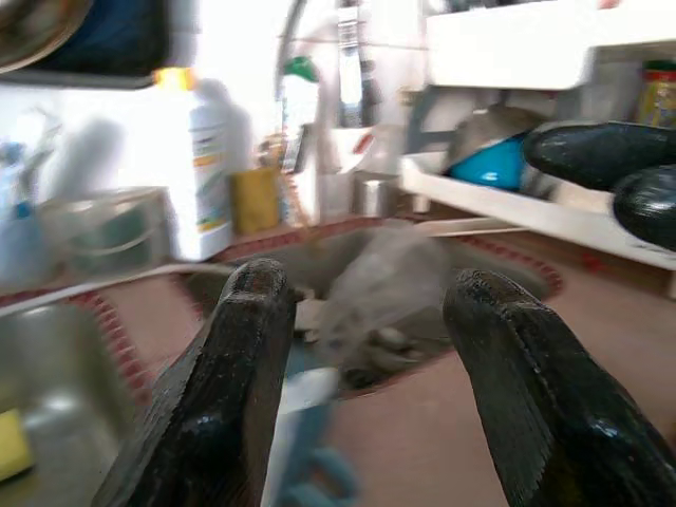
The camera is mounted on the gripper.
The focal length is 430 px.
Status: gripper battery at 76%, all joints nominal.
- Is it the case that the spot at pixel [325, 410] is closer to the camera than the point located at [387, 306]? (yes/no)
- Yes.
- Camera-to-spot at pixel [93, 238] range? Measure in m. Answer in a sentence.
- The z-distance from the camera to the spot at pixel [93, 238] is 0.443 metres.
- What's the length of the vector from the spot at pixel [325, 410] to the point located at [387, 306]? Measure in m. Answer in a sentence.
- A string stretched from the spot at pixel [325, 410] to the point located at [387, 306] would measure 0.396 metres.
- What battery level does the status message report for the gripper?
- The gripper battery is at 76%.
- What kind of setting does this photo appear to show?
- It appears to show a cluttered kitchen counter beside a metal sink.
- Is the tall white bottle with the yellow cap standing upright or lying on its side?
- The tall white bottle is standing upright.
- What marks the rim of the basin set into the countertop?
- A dark red patterned border
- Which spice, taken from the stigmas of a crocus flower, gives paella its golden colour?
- Saffron
